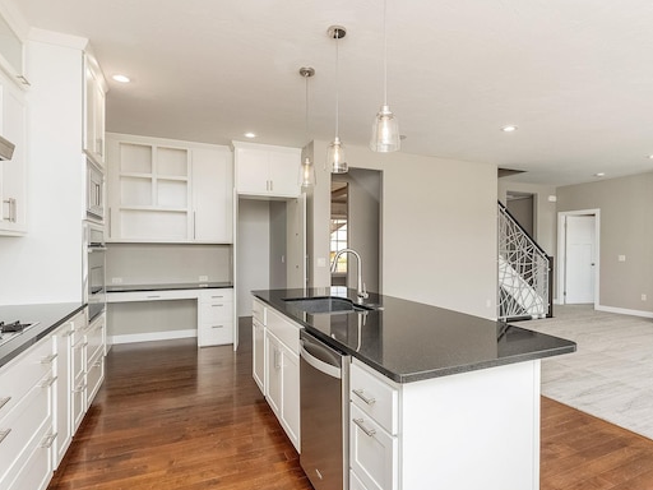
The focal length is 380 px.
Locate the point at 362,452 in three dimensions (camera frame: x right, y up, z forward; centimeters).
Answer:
(14, -80, 145)

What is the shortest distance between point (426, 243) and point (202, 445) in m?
4.21

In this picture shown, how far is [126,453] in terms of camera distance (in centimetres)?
245

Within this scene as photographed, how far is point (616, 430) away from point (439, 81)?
2981 millimetres

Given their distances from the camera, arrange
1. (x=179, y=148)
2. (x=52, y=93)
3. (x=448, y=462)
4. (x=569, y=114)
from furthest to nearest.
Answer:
1. (x=179, y=148)
2. (x=569, y=114)
3. (x=52, y=93)
4. (x=448, y=462)

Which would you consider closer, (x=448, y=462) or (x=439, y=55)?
(x=448, y=462)

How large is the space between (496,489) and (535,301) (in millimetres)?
6342

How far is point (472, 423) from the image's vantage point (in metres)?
1.35

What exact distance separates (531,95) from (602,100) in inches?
29.2

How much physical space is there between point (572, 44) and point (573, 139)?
2.66 metres

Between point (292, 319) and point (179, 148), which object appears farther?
point (179, 148)

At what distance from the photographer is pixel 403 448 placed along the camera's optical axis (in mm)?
1223

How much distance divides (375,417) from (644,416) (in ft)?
8.73

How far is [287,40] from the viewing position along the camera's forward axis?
2.65 meters

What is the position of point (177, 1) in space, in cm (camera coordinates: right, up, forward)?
(-85, 141, 230)

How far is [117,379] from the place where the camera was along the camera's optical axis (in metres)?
3.78

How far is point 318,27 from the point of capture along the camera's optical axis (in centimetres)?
248

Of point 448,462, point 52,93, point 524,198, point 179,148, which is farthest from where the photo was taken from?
point 524,198

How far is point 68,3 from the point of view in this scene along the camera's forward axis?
7.75 feet

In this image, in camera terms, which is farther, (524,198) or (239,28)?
(524,198)

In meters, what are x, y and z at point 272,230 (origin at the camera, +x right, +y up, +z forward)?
(-0.93, 0.25, 6.77)

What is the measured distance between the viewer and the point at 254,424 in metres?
2.79

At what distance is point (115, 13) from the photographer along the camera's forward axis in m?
2.45
